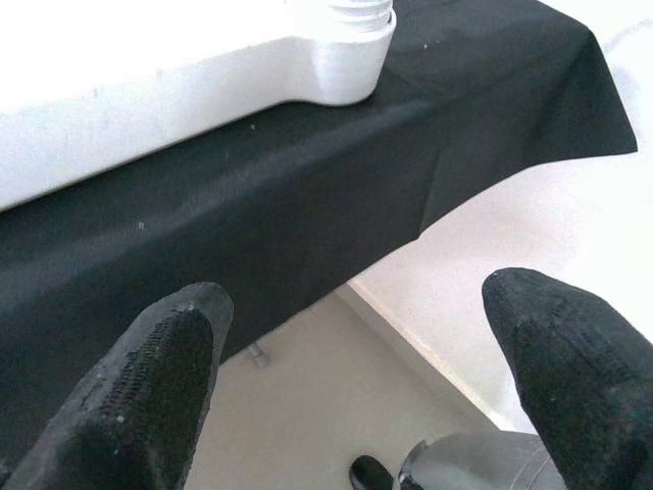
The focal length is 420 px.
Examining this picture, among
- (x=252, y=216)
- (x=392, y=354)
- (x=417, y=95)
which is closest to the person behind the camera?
(x=252, y=216)

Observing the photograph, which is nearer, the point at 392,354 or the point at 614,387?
the point at 614,387

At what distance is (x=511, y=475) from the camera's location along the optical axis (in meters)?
0.32

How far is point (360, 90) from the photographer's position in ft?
0.73

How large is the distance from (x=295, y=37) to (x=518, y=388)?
17.2 centimetres

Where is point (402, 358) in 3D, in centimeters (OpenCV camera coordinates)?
(15.6, 24.3, 89.1)

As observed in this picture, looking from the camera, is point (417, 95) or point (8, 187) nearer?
point (8, 187)

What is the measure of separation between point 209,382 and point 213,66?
5.72 inches

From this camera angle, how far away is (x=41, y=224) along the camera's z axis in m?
0.16

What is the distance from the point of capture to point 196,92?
0.604 ft

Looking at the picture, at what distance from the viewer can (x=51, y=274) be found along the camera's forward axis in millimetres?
151

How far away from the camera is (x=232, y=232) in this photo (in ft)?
0.61

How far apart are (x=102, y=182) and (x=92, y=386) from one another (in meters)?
0.14

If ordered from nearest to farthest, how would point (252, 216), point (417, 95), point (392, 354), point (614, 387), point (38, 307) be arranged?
point (614, 387) < point (38, 307) < point (252, 216) < point (417, 95) < point (392, 354)

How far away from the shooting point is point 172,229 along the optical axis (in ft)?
0.56

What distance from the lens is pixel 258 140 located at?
0.677 ft

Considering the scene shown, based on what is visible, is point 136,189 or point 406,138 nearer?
point 136,189

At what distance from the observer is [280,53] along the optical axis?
0.20 meters

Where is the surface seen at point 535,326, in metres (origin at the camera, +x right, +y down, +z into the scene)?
(0.038, 0.015, 0.077)

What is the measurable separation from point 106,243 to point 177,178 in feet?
0.14

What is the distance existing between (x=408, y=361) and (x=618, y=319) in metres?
0.86

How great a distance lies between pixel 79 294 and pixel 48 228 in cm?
3.1

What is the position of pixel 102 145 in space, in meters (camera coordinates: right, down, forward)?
(-0.096, -0.042, 0.172)
